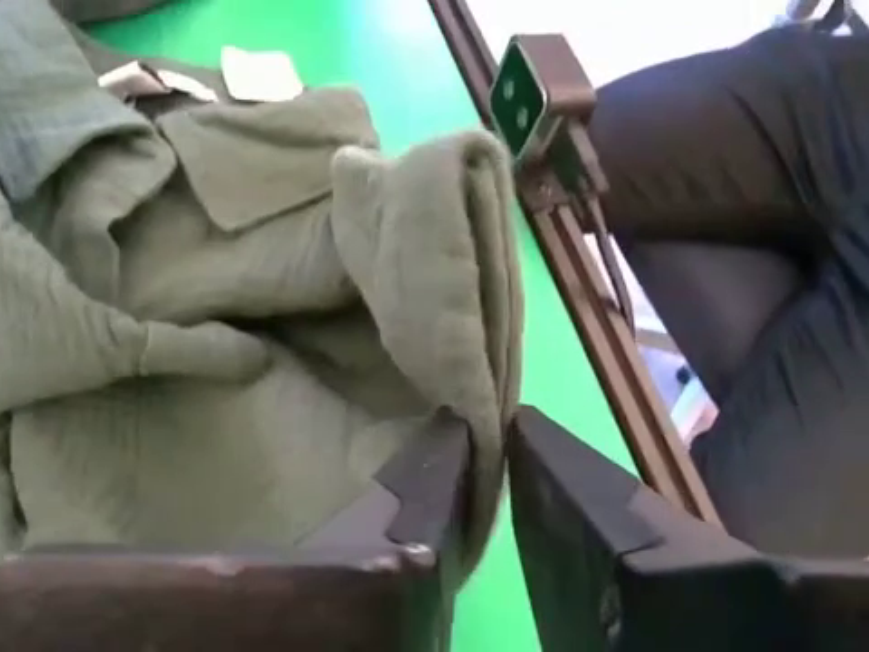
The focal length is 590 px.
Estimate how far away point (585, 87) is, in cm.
25.5
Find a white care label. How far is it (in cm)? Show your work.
Pixel: (261, 80)
Endpoints: (223, 75), (297, 75)
Span in pixels = 297 - 223 = 74 px
True span ≈ 3.7 cm
Depth = focal length · true span / span in pixels = 590 · 3.7 / 74 = 29.5 cm
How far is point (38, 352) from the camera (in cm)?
16.3
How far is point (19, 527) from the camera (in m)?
0.17
